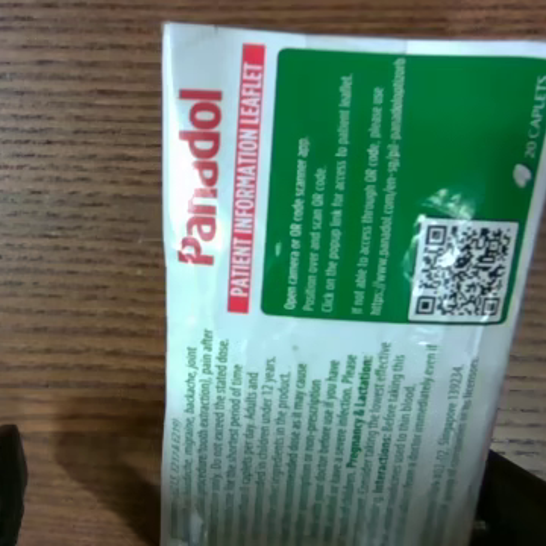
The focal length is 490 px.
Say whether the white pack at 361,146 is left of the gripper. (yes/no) no
